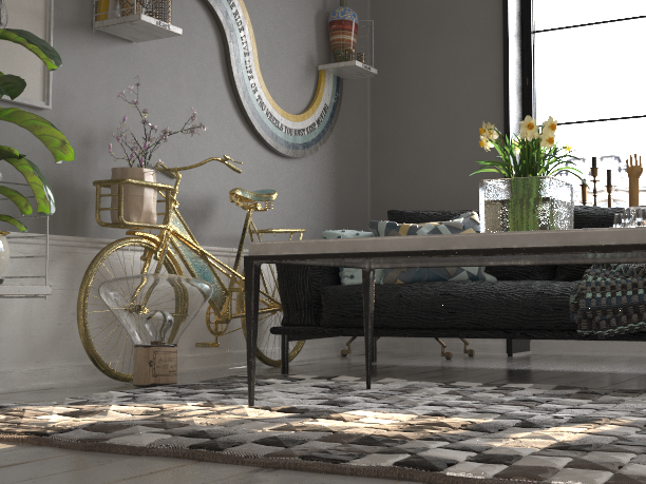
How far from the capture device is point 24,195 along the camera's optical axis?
372 cm

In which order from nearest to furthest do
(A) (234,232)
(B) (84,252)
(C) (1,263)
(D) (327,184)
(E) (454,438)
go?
1. (E) (454,438)
2. (C) (1,263)
3. (B) (84,252)
4. (A) (234,232)
5. (D) (327,184)

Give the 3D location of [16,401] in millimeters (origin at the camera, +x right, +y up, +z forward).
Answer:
(-1022, -534, 3233)

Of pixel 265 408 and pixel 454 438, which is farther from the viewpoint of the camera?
pixel 265 408

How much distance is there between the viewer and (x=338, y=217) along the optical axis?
567 cm

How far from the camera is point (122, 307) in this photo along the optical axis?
3.56 meters

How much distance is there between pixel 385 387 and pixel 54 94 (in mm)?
1781

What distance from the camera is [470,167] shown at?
562 centimetres

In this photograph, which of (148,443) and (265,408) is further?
(265,408)

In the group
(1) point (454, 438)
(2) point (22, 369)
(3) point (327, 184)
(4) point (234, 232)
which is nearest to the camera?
(1) point (454, 438)

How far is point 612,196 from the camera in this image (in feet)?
117

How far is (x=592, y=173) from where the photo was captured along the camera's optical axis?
17.3 feet

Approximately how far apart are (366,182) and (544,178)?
3.41 meters

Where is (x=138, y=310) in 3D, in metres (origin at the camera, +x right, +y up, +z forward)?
(-0.68, -0.25, 3.55)

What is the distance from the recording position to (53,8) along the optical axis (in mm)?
3820

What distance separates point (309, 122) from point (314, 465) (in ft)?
12.2

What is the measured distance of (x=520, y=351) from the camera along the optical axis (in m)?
5.49

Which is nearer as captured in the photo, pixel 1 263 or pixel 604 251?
pixel 604 251

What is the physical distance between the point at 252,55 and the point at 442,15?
1.46 metres

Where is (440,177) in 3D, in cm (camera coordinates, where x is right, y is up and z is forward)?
(73, 40, 572)

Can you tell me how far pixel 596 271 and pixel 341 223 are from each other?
232 centimetres

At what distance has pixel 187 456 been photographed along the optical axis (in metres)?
2.00

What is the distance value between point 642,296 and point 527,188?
1.00 meters
